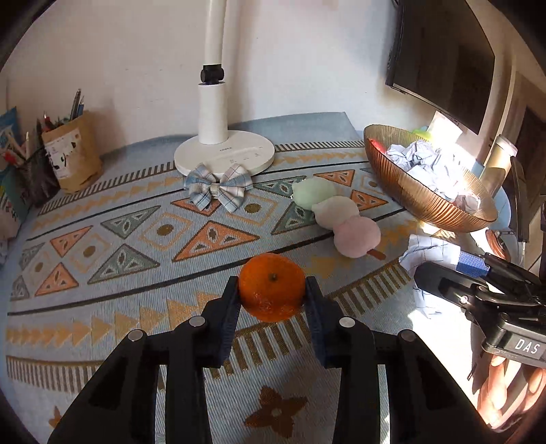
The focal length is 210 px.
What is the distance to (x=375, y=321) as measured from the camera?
0.148m

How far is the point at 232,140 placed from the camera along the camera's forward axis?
318 mm

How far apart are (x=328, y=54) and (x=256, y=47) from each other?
0.521 ft

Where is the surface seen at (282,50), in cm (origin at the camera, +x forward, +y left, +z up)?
(29.1, -2.3, 33.4)

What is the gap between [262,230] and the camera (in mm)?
211

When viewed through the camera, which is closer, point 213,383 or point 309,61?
point 213,383

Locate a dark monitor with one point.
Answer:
(444, 58)

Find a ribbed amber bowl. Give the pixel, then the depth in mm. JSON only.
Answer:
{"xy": [408, 191], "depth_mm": 203}

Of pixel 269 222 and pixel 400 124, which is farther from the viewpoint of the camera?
pixel 400 124

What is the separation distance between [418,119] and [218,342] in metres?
0.830

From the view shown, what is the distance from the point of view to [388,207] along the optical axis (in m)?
0.260

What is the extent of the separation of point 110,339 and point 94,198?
0.218m

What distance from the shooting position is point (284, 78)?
1.108 feet

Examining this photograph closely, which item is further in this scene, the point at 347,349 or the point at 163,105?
the point at 163,105

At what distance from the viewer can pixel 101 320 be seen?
122 mm

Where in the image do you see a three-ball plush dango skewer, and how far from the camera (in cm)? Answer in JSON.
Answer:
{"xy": [338, 215], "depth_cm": 20.0}

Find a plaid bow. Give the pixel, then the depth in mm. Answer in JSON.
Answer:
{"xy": [218, 188], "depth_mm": 225}

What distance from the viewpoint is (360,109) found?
44.5 cm

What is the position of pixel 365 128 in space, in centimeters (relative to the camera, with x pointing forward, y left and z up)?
(28.0, -15.1, 15.6)

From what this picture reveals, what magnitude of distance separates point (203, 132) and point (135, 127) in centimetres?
14.2

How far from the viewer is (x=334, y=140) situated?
1.325 feet
